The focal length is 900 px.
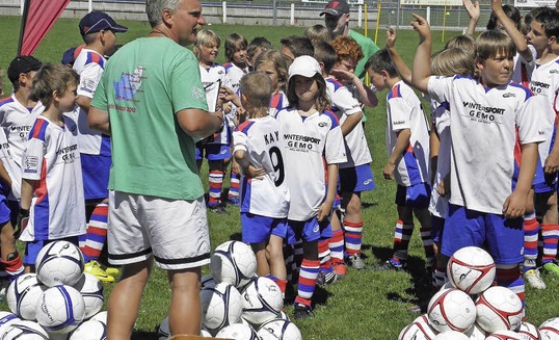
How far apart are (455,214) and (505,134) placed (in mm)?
706

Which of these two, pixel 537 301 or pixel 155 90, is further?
pixel 537 301

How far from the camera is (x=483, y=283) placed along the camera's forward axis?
6.20m

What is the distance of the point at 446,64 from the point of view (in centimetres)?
728

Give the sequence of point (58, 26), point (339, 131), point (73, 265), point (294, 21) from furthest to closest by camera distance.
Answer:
point (294, 21), point (58, 26), point (339, 131), point (73, 265)

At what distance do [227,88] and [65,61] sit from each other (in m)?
2.85

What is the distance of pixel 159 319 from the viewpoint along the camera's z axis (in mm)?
7023

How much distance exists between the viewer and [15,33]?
99.3ft

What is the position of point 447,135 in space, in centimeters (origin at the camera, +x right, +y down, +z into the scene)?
(130, -27, 698)

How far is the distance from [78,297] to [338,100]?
3.45 m

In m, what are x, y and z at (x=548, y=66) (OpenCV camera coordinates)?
(2.42, -0.93, 8.09)

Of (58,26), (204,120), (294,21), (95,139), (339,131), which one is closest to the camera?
(204,120)

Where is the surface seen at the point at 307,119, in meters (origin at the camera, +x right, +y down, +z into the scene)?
(0.23, -0.42, 7.40)

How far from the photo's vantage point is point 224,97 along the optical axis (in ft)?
24.1

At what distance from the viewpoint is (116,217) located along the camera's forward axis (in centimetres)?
546

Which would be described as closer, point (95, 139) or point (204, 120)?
point (204, 120)

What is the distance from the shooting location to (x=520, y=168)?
21.0 feet

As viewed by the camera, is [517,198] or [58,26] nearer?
[517,198]

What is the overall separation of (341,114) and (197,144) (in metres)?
3.35

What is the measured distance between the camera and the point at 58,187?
23.0ft

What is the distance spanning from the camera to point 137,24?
1483 inches

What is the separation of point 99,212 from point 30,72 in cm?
152

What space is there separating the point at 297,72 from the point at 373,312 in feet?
6.78
